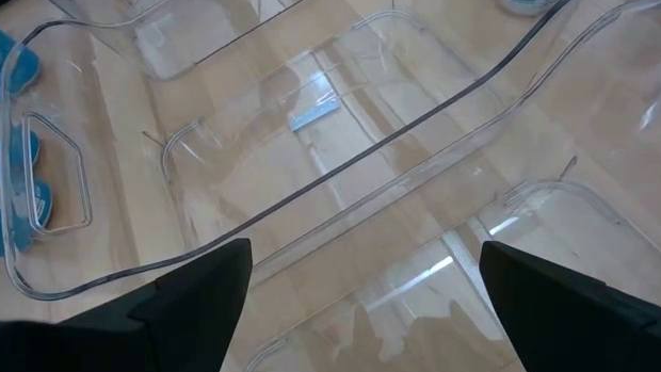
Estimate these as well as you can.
Which has the lower depth value, the spot at (x=59, y=207) or the spot at (x=446, y=160)?
Answer: spot at (x=446, y=160)
Given the spot at (x=128, y=182) and the spot at (x=438, y=252), return the one farther from the camera.
Answer: spot at (x=128, y=182)
From this vantage point, how far off is the spot at (x=267, y=325) in m? Just the number.
Answer: 0.202
Determine the distance from the spot at (x=446, y=160) to the spot at (x=476, y=220). Use m. Just the number.
Answer: 0.042
Say the depth of the spot at (x=476, y=220). Use m. Just the number.
Answer: 0.196
